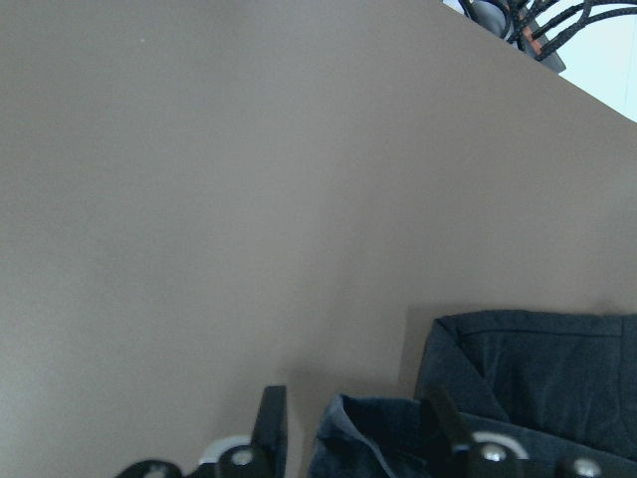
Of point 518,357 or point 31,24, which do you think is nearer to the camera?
point 31,24

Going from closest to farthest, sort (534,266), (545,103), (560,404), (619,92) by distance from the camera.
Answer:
(560,404)
(534,266)
(545,103)
(619,92)

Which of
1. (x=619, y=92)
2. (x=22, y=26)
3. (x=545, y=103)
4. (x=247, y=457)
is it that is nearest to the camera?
(x=247, y=457)

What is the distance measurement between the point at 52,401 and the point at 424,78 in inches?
9.80

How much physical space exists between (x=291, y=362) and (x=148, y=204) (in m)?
0.097

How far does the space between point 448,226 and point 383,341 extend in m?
0.076

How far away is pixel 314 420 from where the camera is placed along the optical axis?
20.7 cm

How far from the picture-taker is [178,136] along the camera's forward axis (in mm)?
223

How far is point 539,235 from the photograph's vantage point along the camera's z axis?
27.6 centimetres

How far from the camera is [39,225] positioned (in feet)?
0.637

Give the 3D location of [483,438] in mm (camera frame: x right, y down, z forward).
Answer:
(41, 49, 115)

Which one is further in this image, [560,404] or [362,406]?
[560,404]

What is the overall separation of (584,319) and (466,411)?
10.4cm

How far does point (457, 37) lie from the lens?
0.289 m

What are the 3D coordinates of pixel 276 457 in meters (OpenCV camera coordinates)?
(-0.010, 0.052, 0.112)

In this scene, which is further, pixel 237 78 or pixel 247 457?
pixel 237 78

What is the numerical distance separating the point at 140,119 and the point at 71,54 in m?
0.043

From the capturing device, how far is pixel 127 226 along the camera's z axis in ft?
0.673

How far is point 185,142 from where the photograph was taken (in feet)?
0.732

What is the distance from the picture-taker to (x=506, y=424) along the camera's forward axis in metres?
0.223

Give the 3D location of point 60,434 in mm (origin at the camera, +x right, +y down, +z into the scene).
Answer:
(-97, 73, 174)

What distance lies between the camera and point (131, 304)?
197mm

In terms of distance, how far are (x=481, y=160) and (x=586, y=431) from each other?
16.1cm
